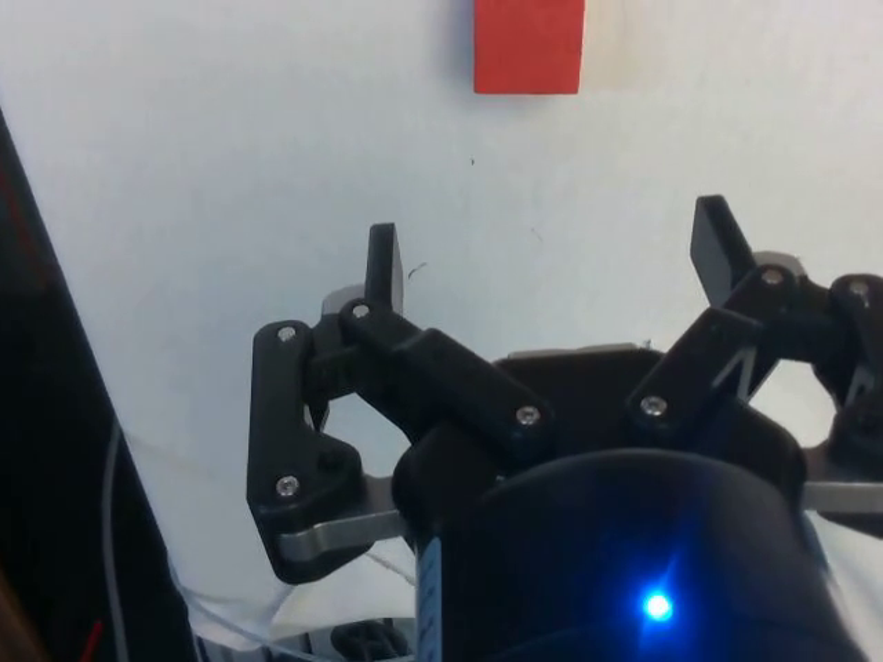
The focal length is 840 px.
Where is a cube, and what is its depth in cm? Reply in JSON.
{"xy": [527, 46], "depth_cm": 37.7}
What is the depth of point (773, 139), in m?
0.446
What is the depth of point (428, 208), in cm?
49.1
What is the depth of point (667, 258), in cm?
49.6
